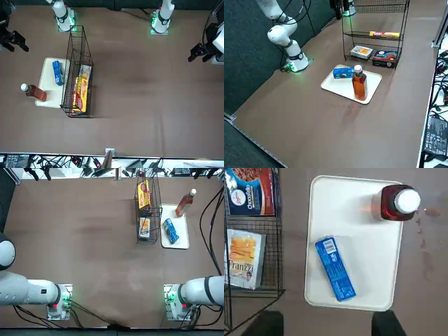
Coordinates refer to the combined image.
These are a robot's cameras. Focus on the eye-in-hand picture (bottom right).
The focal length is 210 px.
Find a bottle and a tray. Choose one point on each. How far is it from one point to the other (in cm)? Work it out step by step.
Bottle: pixel (399, 203), depth ≈ 34.9 cm
Tray: pixel (350, 210), depth ≈ 59.4 cm
Gap in the image plane ≈ 7.8 cm
Depth gap = 59.4 - 34.9 = 24.5 cm
Total distance = √(gap in the image plane² + depth gap²) = √(7.8² + 24.5²) = 25.7 cm
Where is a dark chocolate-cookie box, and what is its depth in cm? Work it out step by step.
Location: (248, 183)
Opposite edges: (227, 185), (272, 181)
Size in the image = √((272 - 227)² + (185 - 181)²) = 45 px
Actual size ≈ 12.0 cm
Depth = focal length · actual size / size in the image = 210 · 12.0 / 45 = 56.0 cm
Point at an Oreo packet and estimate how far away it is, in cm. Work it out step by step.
Location: (335, 269)
Opposite edges: (323, 239), (347, 299)
Size in the image = √((347 - 323)² + (299 - 239)²) = 65 px
Actual size ≈ 17.9 cm
Depth = focal length · actual size / size in the image = 210 · 17.9 / 65 = 57.8 cm
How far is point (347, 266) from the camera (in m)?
0.621
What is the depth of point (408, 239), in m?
0.607
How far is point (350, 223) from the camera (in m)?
0.600
